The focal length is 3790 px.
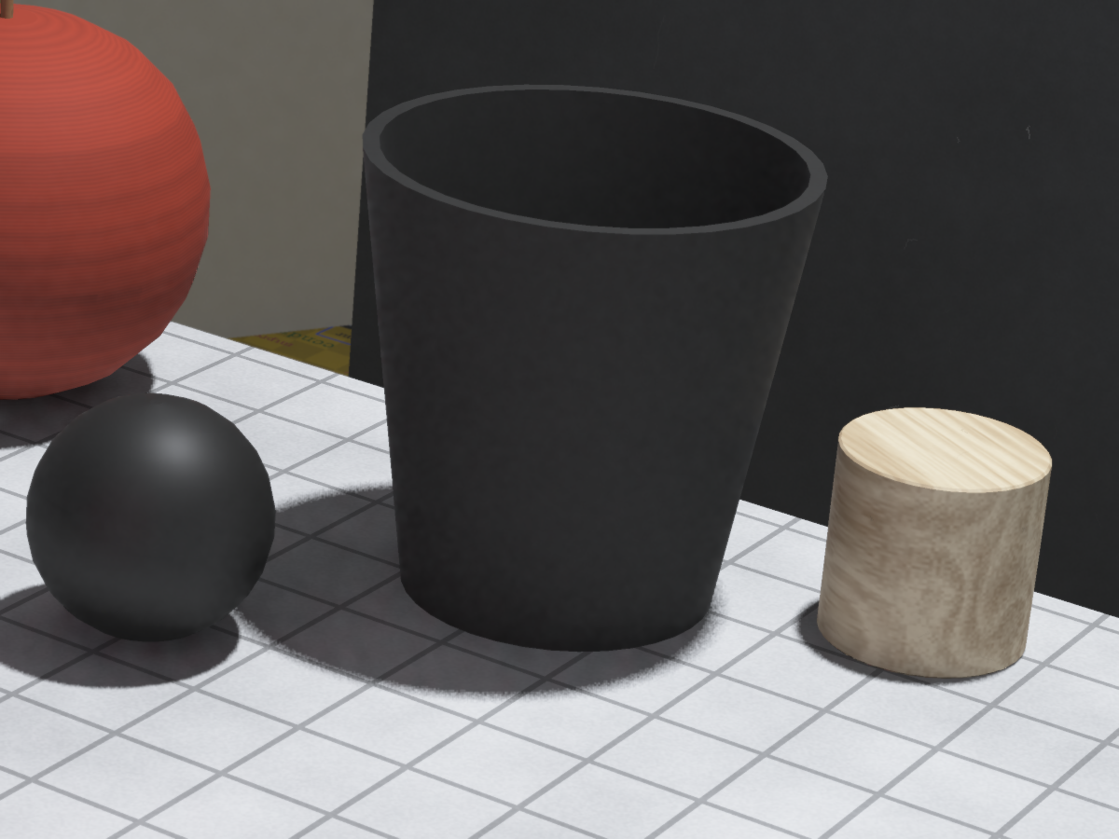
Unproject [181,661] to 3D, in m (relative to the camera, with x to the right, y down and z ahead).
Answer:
(-0.065, 0.042, 0.650)

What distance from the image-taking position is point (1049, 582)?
103.6 centimetres

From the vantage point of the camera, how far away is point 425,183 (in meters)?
0.685

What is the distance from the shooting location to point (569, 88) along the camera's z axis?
698mm

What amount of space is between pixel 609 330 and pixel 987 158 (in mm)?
394

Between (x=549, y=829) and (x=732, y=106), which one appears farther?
(x=732, y=106)

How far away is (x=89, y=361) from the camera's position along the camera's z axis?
2.401ft

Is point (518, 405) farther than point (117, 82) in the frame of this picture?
No

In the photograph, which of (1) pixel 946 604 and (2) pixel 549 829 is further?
(1) pixel 946 604

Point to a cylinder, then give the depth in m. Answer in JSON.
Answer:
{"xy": [932, 542], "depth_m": 0.659}

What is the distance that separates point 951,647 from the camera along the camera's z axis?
66.6 cm

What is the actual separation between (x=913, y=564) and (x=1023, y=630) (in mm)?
29

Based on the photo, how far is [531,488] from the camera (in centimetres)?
65.0

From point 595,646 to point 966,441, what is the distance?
7.6cm

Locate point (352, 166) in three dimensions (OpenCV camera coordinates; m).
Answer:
(-0.182, -0.223, 3.334)

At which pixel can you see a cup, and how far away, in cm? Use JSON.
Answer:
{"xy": [577, 349], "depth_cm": 63.5}

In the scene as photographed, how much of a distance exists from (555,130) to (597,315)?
75 millimetres

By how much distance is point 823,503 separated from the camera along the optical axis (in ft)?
3.503

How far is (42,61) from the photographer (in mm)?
720
